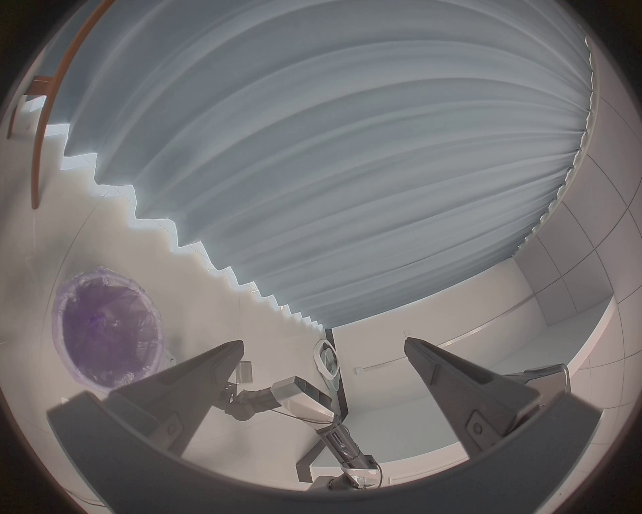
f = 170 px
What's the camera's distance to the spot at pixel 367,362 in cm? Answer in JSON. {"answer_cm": 180.1}
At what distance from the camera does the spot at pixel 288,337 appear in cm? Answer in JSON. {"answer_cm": 125.9}
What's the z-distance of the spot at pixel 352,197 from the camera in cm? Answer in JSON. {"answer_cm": 60.4}
